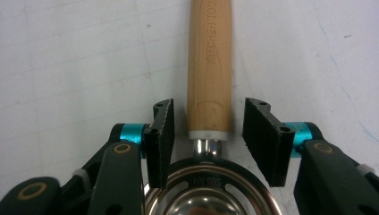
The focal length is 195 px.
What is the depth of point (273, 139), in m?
0.068
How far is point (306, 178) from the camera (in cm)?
6.2
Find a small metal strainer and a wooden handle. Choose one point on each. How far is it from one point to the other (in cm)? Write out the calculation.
Small metal strainer: at (207, 190), depth: about 8.1 cm
Wooden handle: at (209, 57), depth: about 9.8 cm
Difference in the image plane: about 6.0 cm
Depth difference = 9.8 - 8.1 = 1.7 cm
Straight-line distance = sqrt(difference in the image plane^2 + depth difference^2) = sqrt(6.0^2 + 1.7^2) = 6.2 cm
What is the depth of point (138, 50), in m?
0.120
